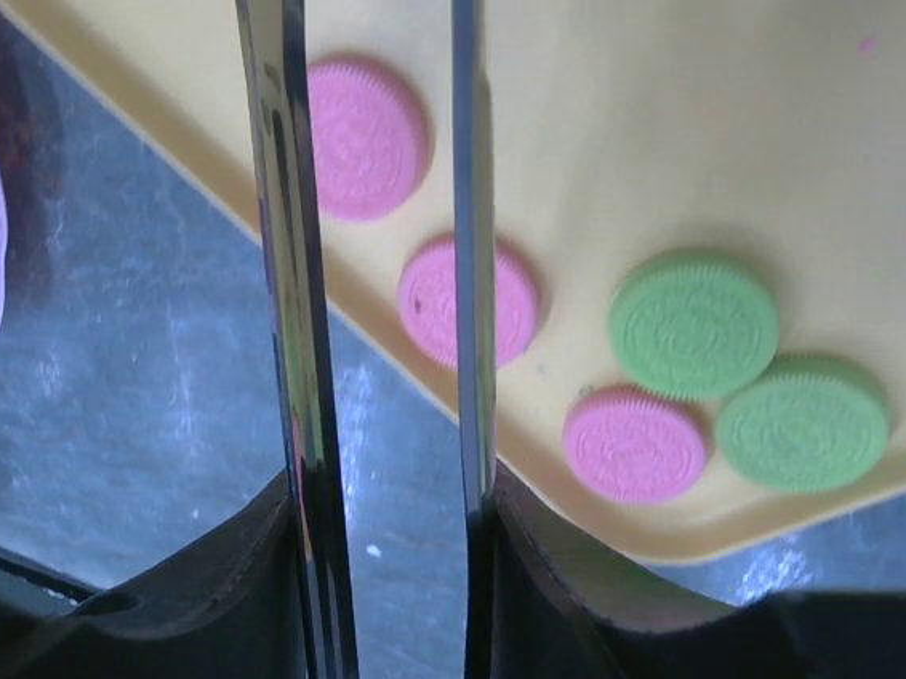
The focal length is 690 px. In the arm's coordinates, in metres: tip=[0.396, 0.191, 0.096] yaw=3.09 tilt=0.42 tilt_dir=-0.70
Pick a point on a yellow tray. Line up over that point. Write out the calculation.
Yellow tray: at (839, 136)
Where the gripper would land: (481, 304)
Offset right in the picture ≈ 0.079 m
Offset up in the picture ≈ 0.055 m
Picture right, in the arm's axes = (cos(yaw), sin(yaw)) = (cos(3.09), sin(3.09)) = (-0.999, 0.052)
Picture up, in the arm's axes = (-sin(yaw), cos(yaw)) = (-0.052, -0.999)
Move = offset right × picture right + offset up × picture up = 0.079 × (-0.999, 0.052) + 0.055 × (-0.052, -0.999) = (-0.082, -0.051) m
Goal = tip + move = (0.396, 0.191) + (-0.082, -0.051) = (0.314, 0.140) m
Length of the move = √((-0.082)² + (-0.051)²) = 0.097 m
Lined up before moving (within 0.02 m)? 0.097 ≥ 0.02, so no
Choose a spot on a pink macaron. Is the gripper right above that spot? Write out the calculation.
Pink macaron: at (367, 119)
Where the gripper would land: (481, 304)
Offset right in the picture ≈ -0.035 m
Offset up in the picture ≈ 0.050 m
Picture right, in the arm's axes = (cos(yaw), sin(yaw)) = (cos(3.09), sin(3.09)) = (-0.999, 0.052)
Picture up, in the arm's axes = (-sin(yaw), cos(yaw)) = (-0.052, -0.999)
Move = offset right × picture right + offset up × picture up = -0.035 × (-0.999, 0.052) + 0.050 × (-0.052, -0.999) = (0.032, -0.052) m
Goal = tip + move = (0.396, 0.191) + (0.032, -0.052) = (0.428, 0.139) m
Length of the move = √(0.032² + (-0.052)²) = 0.061 m
Lined up (within 0.02 m)? 0.061 ≥ 0.02, so no
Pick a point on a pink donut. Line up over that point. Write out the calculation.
Pink donut: at (631, 436)
Where the gripper would land: (481, 304)
Offset right in the picture ≈ 0.051 m
Offset up in the picture ≈ -0.040 m
Picture right, in the arm's axes = (cos(yaw), sin(yaw)) = (cos(3.09), sin(3.09)) = (-0.999, 0.052)
Picture up, in the arm's axes = (-sin(yaw), cos(yaw)) = (-0.052, -0.999)
Move = offset right × picture right + offset up × picture up = 0.051 × (-0.999, 0.052) + (-0.040) × (-0.052, -0.999) = (-0.049, 0.043) m
Goal = tip + move = (0.396, 0.191) + (-0.049, 0.043) = (0.347, 0.234) m
Length of the move = √((-0.049)² + 0.043²) = 0.065 m
Lined up before moving (within 0.02 m)? 0.065 ≥ 0.02, so no
